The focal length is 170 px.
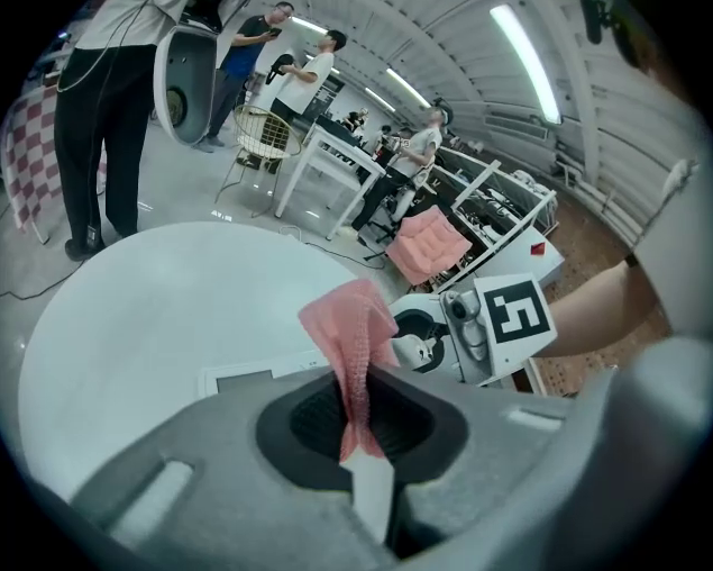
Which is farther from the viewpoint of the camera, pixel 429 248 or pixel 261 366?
pixel 429 248

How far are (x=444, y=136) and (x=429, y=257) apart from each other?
11.512 feet

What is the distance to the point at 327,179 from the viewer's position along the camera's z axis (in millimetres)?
2655

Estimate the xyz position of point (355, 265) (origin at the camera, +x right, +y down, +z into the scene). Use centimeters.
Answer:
(-1.1, -19.1, 162.9)

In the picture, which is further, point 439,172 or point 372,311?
point 439,172

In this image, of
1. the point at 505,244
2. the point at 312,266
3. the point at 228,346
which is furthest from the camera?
the point at 505,244

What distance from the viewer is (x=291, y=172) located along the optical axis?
1.988 m

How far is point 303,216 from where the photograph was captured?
1.584 metres

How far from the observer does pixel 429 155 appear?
1.289 meters

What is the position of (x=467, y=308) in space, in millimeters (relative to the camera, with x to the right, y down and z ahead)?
(102, 22, 140)

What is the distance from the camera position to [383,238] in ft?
7.730

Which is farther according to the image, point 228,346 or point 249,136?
point 249,136

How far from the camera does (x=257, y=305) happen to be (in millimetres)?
173

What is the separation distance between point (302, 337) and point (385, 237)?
2.384 meters

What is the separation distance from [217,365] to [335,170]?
4.599 feet

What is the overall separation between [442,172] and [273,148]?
117.23 inches

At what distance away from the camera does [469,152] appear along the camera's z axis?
2.286 metres

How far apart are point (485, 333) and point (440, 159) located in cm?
445.0

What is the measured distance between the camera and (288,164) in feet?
6.792

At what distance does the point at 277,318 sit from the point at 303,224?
4.960 feet

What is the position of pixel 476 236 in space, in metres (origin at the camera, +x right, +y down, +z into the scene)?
(1.552, -0.625, 1.877)

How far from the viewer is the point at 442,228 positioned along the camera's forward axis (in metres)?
1.738

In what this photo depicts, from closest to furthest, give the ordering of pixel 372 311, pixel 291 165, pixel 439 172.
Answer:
pixel 372 311 → pixel 291 165 → pixel 439 172
